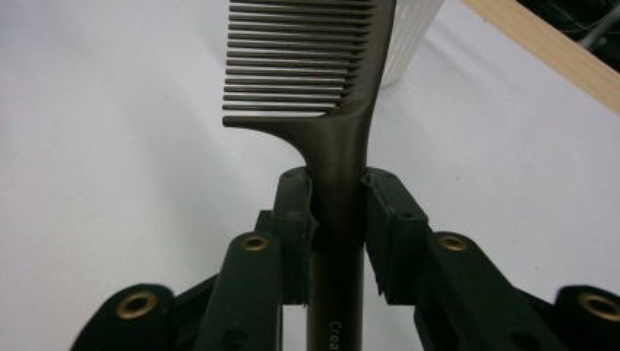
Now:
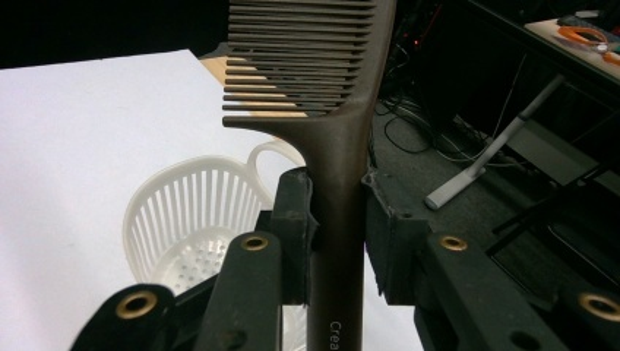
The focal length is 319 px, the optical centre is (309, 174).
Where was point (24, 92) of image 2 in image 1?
out of view
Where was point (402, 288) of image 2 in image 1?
on the gripper
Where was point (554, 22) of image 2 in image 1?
out of view
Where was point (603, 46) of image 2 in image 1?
out of view
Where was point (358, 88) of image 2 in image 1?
moved
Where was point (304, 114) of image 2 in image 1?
moved
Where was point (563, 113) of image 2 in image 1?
out of view
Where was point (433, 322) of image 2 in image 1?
on the gripper
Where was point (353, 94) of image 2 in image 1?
moved
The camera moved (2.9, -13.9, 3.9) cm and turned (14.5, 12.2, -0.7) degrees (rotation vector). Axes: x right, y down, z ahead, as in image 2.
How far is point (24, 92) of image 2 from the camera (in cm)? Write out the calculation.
Match in image 1: out of view, so can't triangulate
Estimated depth ≈ 33.8 cm
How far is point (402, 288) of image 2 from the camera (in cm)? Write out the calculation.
Match in image 1: it moves with the camera, so can't triangulate
Estimated depth ≈ 7.6 cm
